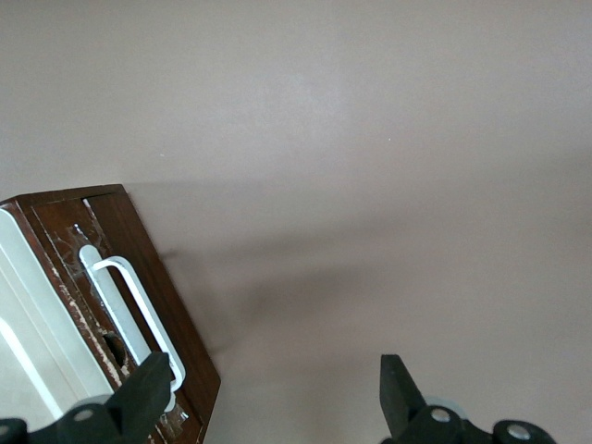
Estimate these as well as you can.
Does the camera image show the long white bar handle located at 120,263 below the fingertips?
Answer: No
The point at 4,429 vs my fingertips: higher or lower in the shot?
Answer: Lower
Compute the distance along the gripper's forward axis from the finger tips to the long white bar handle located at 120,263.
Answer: 230 millimetres
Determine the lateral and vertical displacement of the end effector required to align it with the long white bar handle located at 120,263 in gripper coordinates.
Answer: Left 182 millimetres, down 26 millimetres
